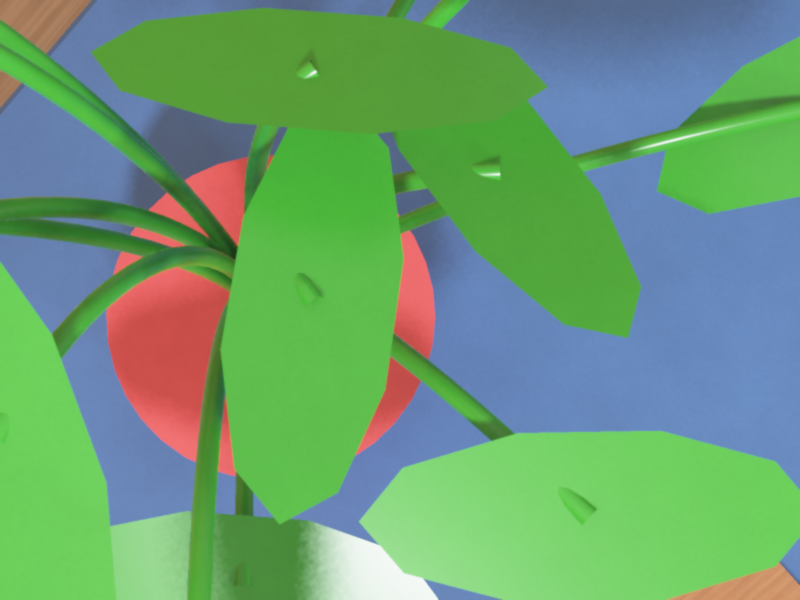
Operator: What's the range from the camera to the point at column 410, row 556?
A: 82.4 cm
B: 23.6 cm
C: 44.0 cm
D: 12.6 cm
Robot: C
Operator: Of the point at column 611, row 513 and the point at column 180, row 271, which lies nearer to the camera?
A: the point at column 180, row 271
B: the point at column 611, row 513
Robot: B
Operator: Please determine how far apart the point at column 79, row 109 and the point at column 611, row 513 are.
A: 12.0 cm
B: 18.7 cm
Robot: A
Operator: Need depth of the point at column 79, row 109 from the camera.
A: 74.7 cm
B: 43.4 cm
C: 221.7 cm
D: 128.7 cm
Robot: B
Operator: Need to know the nearer one: the point at column 178, row 298 or the point at column 505, row 500.
A: the point at column 178, row 298
B: the point at column 505, row 500
Robot: B
Operator: what is distance between the point at column 178, row 298 and the point at column 505, row 500
A: 10.7 cm
B: 21.6 cm
C: 43.5 cm
Robot: B
Operator: Could you estimate how far the point at column 477, row 598 is from the camera?
A: 127.2 cm
B: 70.3 cm
Robot: B
Operator: How far is the point at column 410, row 556 located from the point at column 180, row 271?
A: 21.5 cm
B: 35.6 cm
Robot: A
